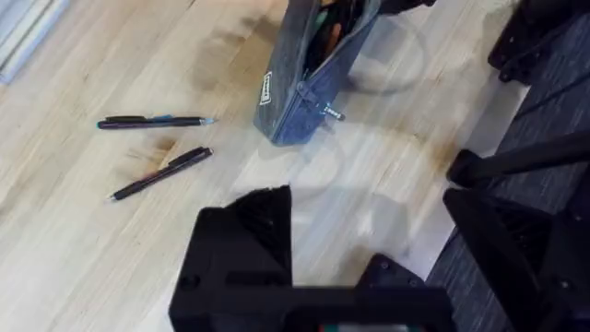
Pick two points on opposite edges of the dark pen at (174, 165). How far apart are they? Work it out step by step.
Actual size: about 13.7 cm
Endpoints: (109, 198), (211, 148)
Size in pixels = sqrt((211 - 109)^2 + (198 - 148)^2) = 114 px
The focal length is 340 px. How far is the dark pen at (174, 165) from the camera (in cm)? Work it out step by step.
Depth = focal length * actual size / size in pixels = 340 * 13.7 / 114 = 40.9 cm
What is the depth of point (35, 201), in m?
0.413
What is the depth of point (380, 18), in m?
0.461
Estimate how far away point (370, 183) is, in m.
0.430
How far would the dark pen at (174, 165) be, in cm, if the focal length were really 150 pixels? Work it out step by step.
Depth = focal length * actual size / size in pixels = 150 * 13.7 / 114 = 18.0 cm
